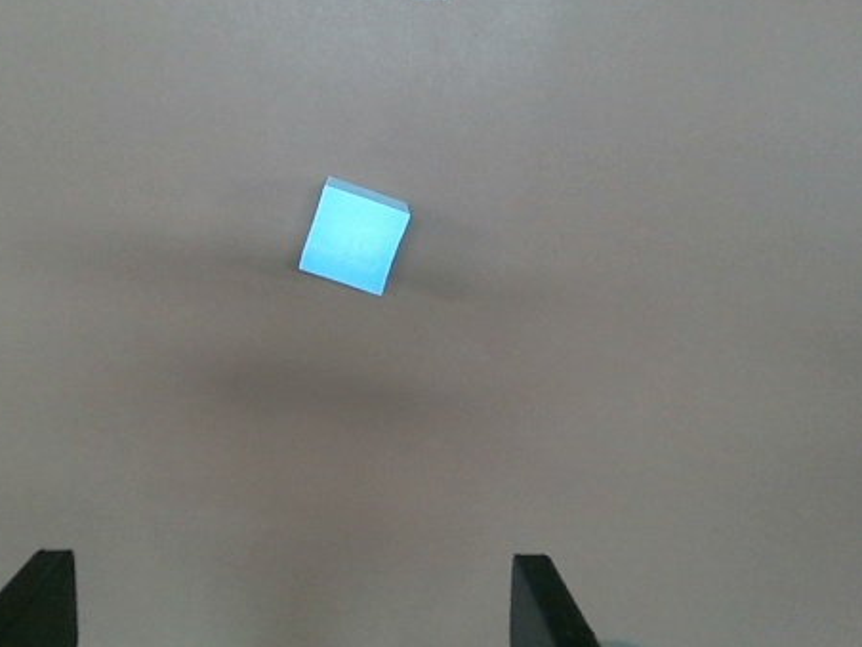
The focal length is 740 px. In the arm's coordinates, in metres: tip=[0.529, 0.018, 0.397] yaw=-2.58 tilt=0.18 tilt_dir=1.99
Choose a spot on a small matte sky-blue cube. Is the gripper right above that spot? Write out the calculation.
Small matte sky-blue cube: pixel (357, 231)
Where the gripper would land: (341, 240)
Error right in the picture: about 0.011 m
Error up in the picture: about 0.006 m
Picture right, in the arm's axes = (cos(yaw), sin(yaw)) = (cos(-2.58), sin(-2.58)) = (-0.846, -0.533)
Picture up, in the arm's axes = (-sin(yaw), cos(yaw)) = (0.533, -0.846)
Move = error right * picture right + error up * picture up = 0.011 * (-0.846, -0.533) + 0.006 * (0.533, -0.846) = (-0.006, -0.011) m
Goal = tip + move = (0.529, 0.018) + (-0.006, -0.011) = (0.523, 0.007) m
Distance to move = sqrt((-0.006)^2 + (-0.011)^2) = 0.013 m
Lined up (within 0.02 m)? 0.013 < 0.02, so yes
